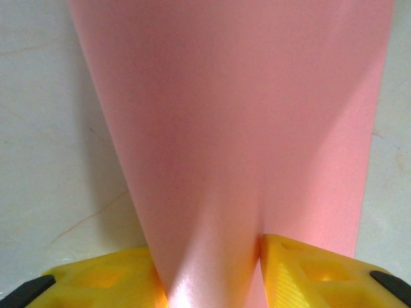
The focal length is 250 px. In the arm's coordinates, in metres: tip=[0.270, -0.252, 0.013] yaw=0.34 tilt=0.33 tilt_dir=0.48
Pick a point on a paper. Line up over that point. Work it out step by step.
Paper: pixel (225, 116)
Spot straight below the gripper: (210, 247)
Offset right in the image ≈ 0.002 m
Offset up in the image ≈ 0.051 m
Image right, in the arm's axes = (cos(yaw), sin(yaw)) = (cos(0.34), sin(0.34)) = (0.943, 0.333)
Image up, in the arm's axes = (-sin(yaw), cos(yaw)) = (-0.333, 0.943)
Move = offset right × image right + offset up × image up = 0.002 × (0.943, 0.333) + 0.051 × (-0.333, 0.943) = (-0.015, 0.049) m
Target = tip + move = (0.270, -0.252) + (-0.015, 0.049) = (0.255, -0.203) m
Length of the move = √((-0.015)² + 0.049²) = 0.051 m
Lined up to begin with (within 0.02 m)? 0.051 ≥ 0.02, so no
